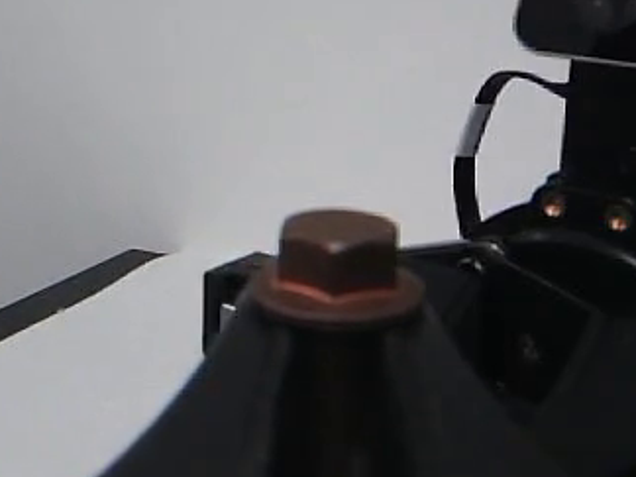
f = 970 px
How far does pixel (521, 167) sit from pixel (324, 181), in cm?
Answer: Somewhere around 17.9 centimeters.
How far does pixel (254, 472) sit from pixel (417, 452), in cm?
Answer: Somewhere around 1.4 centimeters.
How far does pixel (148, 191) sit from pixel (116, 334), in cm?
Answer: Somewhere around 23.0 centimeters.
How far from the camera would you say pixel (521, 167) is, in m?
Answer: 0.787 meters or so.
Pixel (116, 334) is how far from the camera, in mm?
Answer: Roughly 763 millimeters from the viewpoint.
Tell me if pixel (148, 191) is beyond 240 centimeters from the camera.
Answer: no
